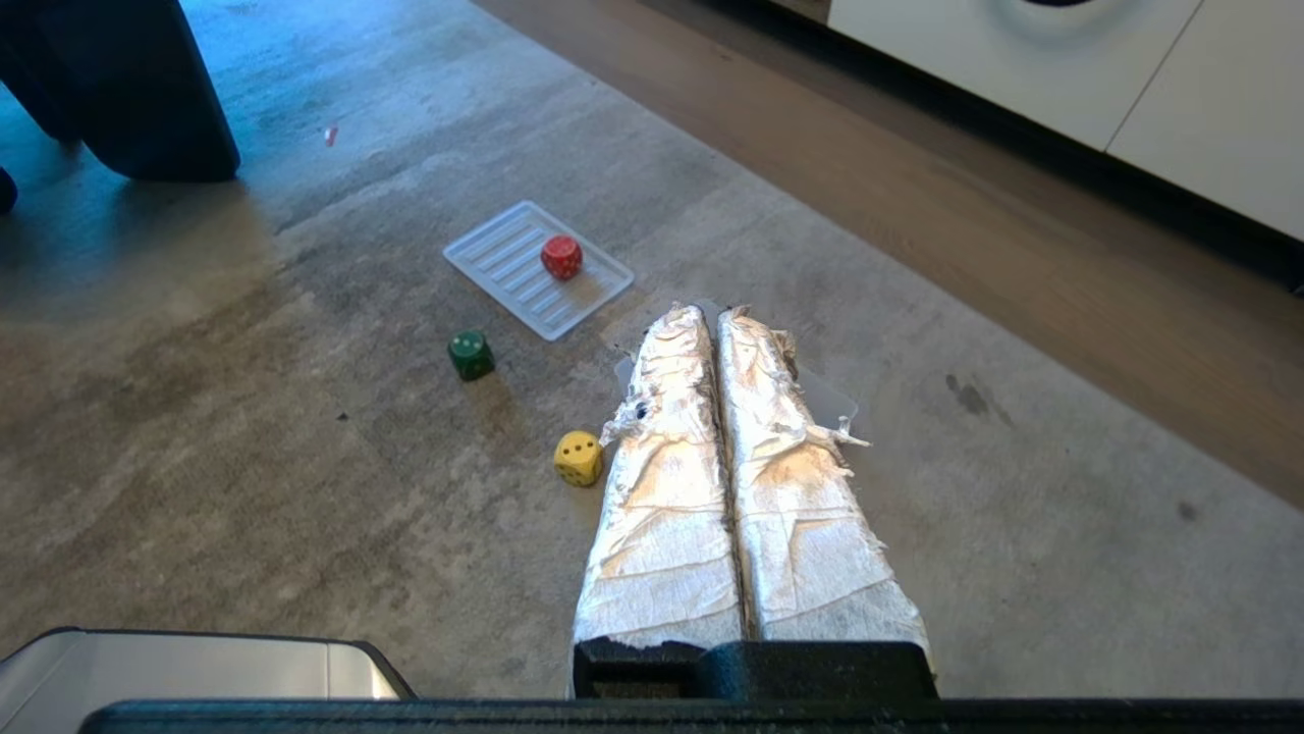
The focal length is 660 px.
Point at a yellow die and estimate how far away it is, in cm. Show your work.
Location: (577, 457)
Edges: (578, 431), (578, 485)
Apparent size = 485 - 431 = 54 px
Actual size ≈ 6.6 cm
Distance from the camera = focal length · actual size / apparent size = 660 · 6.6 / 54 = 80.7 cm
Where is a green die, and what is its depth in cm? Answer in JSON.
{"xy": [469, 348], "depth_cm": 88.3}
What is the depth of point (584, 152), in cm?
123.6
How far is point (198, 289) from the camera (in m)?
1.012
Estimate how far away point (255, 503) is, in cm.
80.2
